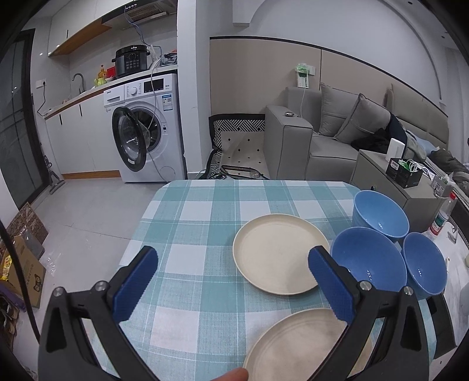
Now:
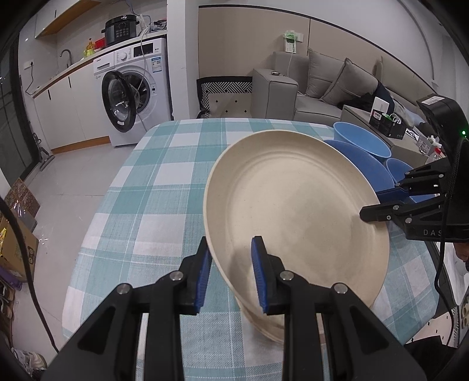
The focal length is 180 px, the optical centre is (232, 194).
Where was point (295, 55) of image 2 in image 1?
[307, 90]
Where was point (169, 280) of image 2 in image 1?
on the gripper
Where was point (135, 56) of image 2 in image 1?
[145, 91]
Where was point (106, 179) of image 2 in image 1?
[116, 218]
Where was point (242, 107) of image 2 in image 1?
[255, 146]
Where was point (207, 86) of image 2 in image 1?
[219, 123]
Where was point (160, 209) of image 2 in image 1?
[174, 303]
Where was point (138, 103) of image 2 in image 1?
[149, 141]
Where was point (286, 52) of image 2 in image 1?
[298, 88]
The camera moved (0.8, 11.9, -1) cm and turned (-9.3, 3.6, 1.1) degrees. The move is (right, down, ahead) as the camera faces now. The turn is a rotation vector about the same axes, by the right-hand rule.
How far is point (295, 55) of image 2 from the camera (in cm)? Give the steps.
In image 1: (307, 90)
Lens distortion: too large to triangulate
Depth ≈ 117.2 cm
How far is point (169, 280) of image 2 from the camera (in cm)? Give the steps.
In image 1: it moves with the camera, so can't triangulate
Depth ≈ 7.2 cm
